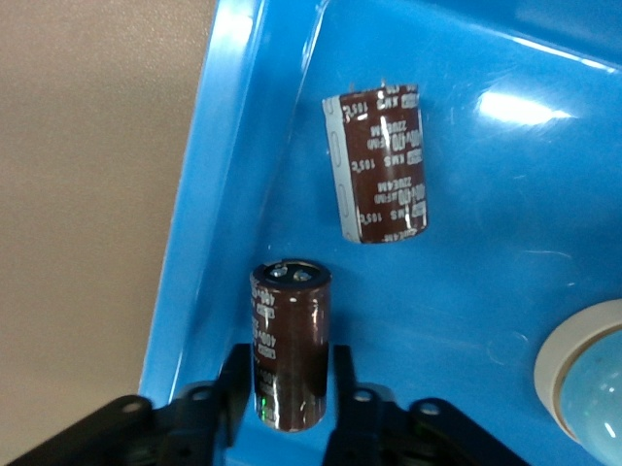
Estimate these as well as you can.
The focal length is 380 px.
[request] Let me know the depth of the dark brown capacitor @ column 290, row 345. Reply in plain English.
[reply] About 13.1 cm from the camera.
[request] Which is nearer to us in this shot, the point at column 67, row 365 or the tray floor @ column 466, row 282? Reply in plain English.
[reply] The tray floor @ column 466, row 282 is closer to the camera.
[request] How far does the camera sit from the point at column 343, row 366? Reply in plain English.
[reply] Looks like 14.0 cm.
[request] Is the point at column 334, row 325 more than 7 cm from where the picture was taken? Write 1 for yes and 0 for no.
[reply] 1
